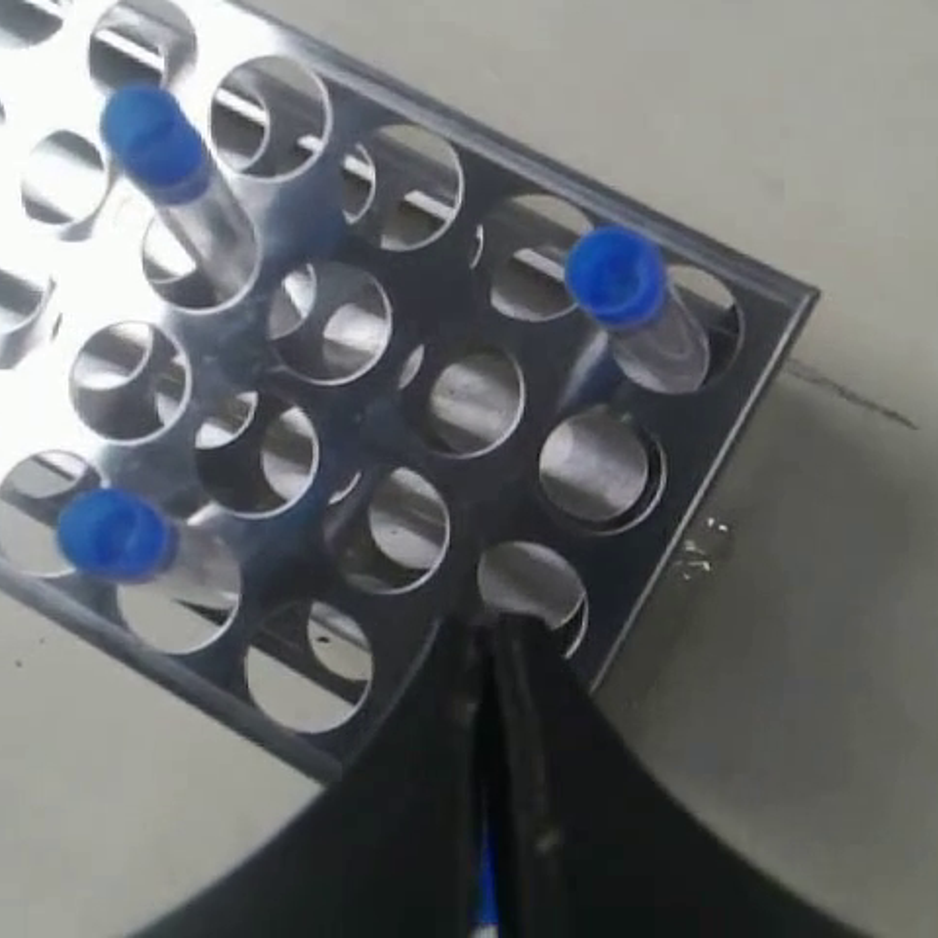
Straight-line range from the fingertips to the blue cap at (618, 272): 2 inches.
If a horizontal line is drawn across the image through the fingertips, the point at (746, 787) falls below it.
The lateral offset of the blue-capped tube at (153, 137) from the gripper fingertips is 2 inches left.
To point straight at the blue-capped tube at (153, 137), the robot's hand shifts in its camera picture up.
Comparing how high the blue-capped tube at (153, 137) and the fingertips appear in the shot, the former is higher.
